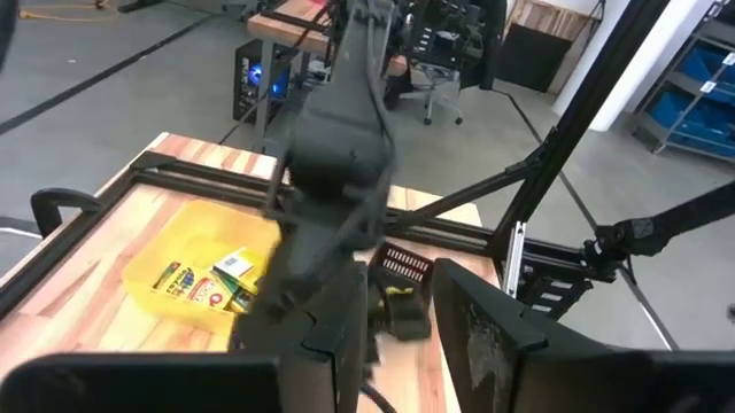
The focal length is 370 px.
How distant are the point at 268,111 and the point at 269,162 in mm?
1582

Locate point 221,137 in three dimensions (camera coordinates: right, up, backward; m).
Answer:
(-0.981, 0.483, -2.447)

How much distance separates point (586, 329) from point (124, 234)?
193.3 centimetres

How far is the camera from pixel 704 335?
1.921m

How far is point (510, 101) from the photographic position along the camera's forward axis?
4.192 m

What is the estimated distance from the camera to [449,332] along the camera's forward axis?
91 mm

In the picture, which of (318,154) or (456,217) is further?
(456,217)

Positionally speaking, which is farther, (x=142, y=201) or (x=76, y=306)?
(x=142, y=201)

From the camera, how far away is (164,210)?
0.663 metres

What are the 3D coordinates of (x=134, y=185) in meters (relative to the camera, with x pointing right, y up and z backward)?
(-0.441, 0.047, -0.694)

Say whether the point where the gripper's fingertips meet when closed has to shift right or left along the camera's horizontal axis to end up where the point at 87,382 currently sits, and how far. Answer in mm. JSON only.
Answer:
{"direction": "left", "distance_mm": 37}

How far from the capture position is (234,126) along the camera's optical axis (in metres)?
2.630

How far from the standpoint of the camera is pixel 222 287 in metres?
0.542

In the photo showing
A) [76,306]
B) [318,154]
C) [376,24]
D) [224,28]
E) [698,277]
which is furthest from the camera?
[224,28]

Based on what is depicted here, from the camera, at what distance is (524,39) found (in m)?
4.094

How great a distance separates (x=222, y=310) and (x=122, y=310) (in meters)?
0.152

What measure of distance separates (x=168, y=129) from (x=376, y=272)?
2.269 metres

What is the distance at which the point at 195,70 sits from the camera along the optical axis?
10.283 feet

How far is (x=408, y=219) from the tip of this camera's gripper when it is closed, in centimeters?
62.4

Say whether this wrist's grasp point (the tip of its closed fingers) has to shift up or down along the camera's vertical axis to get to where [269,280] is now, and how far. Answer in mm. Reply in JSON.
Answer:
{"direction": "down", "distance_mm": 25}

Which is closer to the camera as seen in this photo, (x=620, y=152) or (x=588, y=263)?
(x=588, y=263)

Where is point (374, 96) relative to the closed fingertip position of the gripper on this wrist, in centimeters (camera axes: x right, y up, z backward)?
(-0.6, 10.7, -18.1)

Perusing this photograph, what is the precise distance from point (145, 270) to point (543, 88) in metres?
4.800

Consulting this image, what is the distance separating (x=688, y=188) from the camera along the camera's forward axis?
134.81 inches

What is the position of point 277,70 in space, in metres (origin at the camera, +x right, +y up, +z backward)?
(-0.546, 0.824, -2.188)

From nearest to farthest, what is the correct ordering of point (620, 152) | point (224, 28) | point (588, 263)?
point (588, 263) → point (620, 152) → point (224, 28)

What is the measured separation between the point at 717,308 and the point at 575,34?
3088 millimetres
